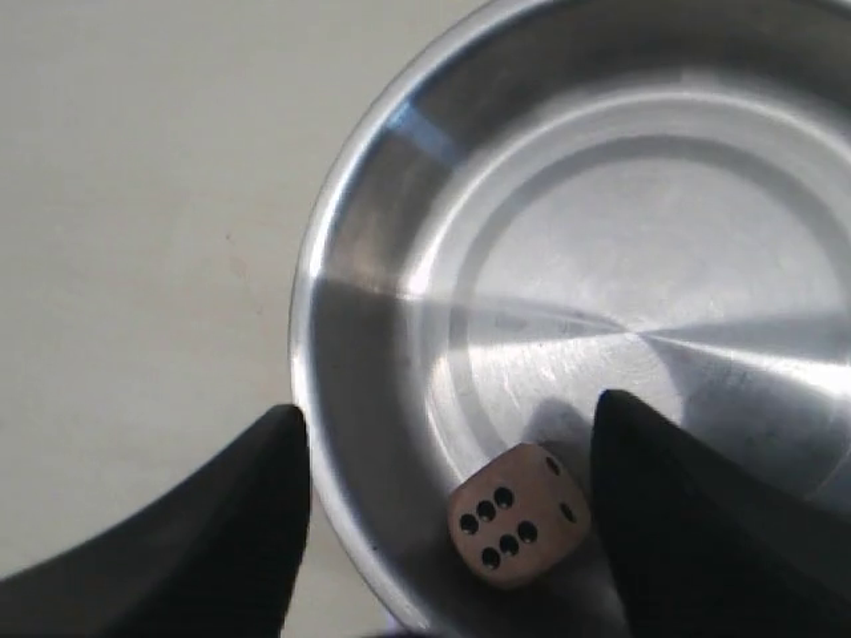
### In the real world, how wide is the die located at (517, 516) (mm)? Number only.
36

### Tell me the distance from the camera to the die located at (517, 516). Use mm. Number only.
165

